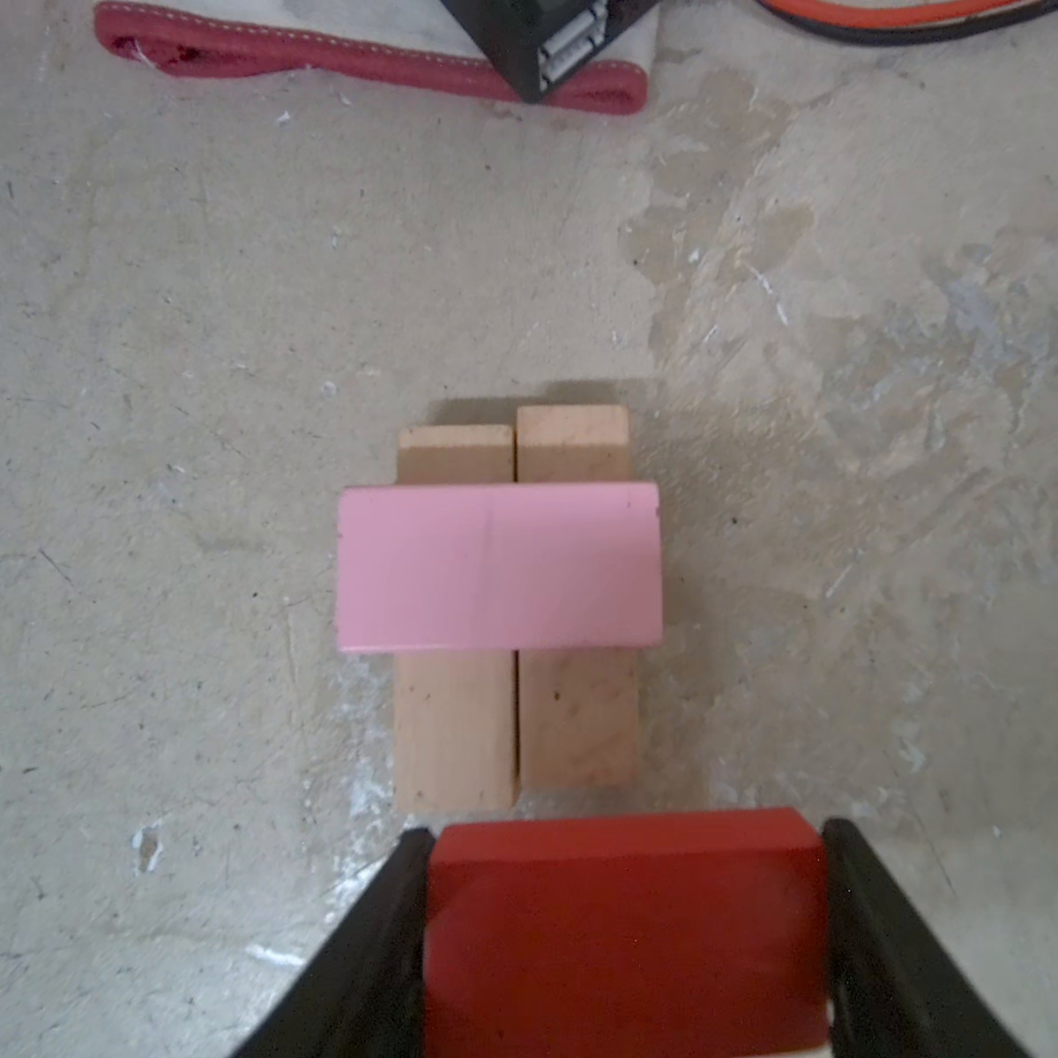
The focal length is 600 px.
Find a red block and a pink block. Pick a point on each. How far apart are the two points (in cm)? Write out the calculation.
Red block: at (631, 935), depth ~ 7.8 cm
Pink block: at (467, 567), depth ~ 11.2 cm
Offset in the image plane ~ 5.2 cm
Depth offset = 11.2 - 7.8 = 3.4 cm
Distance = sqrt(offset in the image plane**2 + depth offset**2) = sqrt(5.2**2 + 3.4**2) = 6.2 cm
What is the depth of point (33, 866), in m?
0.130
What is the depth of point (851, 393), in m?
0.147
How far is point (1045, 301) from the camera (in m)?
0.151
